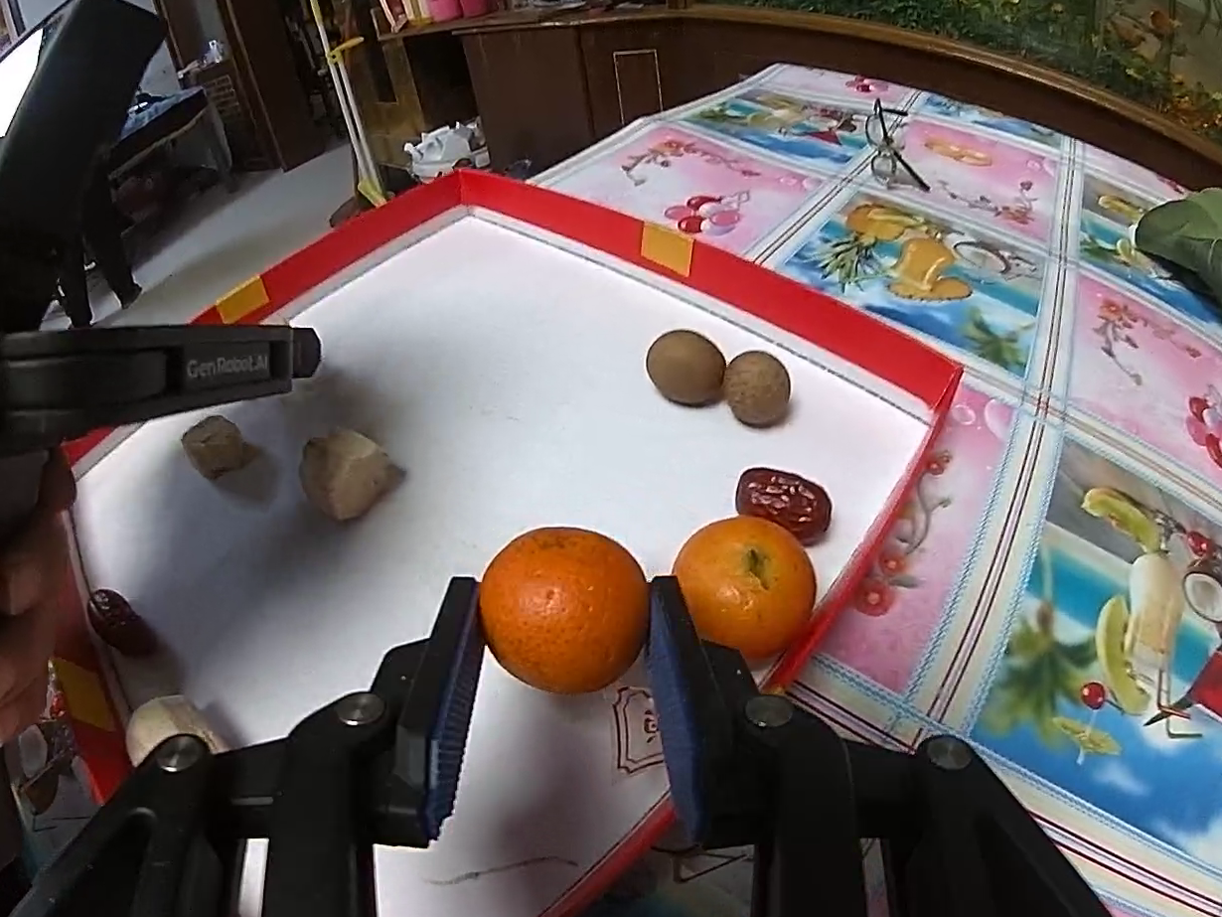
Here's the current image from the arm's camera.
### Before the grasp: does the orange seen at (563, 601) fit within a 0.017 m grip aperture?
no

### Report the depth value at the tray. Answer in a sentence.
Relative to the camera, the tray sits at a depth of 0.237 m.

